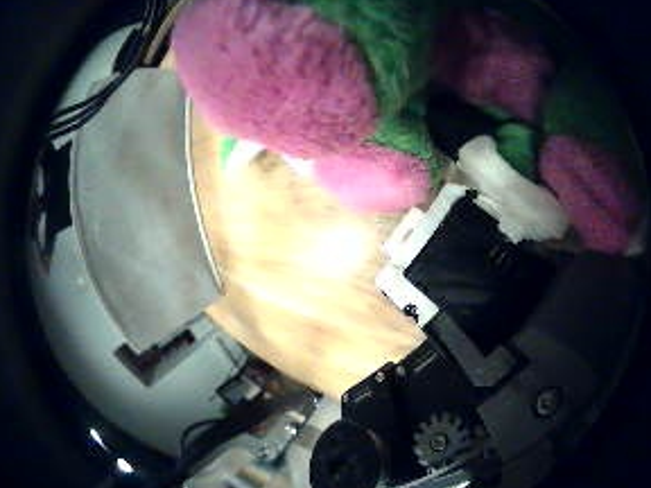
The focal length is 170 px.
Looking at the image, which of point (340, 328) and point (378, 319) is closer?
point (378, 319)

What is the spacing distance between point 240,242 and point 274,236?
0.053m

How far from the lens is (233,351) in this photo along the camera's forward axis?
9.985 feet

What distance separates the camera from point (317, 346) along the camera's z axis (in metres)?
0.163

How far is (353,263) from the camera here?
0.100 meters

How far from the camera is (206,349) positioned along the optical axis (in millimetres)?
2530

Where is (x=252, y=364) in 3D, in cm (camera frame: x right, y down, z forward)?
(-99.6, 161.3, 189.5)

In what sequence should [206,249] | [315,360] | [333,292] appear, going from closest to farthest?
[333,292], [315,360], [206,249]

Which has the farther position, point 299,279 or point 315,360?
point 315,360

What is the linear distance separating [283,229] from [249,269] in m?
0.077

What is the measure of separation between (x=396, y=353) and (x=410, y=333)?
2.9 cm

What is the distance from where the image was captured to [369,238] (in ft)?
0.291

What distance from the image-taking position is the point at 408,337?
0.332 feet

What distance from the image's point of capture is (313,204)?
0.323 feet

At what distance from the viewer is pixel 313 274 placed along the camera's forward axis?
0.397 feet

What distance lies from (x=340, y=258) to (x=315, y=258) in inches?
0.74

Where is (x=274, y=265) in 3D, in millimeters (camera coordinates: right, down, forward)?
(-43, 18, 140)

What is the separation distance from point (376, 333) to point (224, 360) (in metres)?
4.179

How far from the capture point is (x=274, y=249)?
0.132 m

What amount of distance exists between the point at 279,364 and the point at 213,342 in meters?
3.608

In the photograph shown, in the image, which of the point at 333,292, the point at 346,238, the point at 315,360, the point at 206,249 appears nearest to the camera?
the point at 346,238

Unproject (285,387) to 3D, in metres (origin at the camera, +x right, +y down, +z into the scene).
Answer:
(-0.507, 1.757, 1.686)
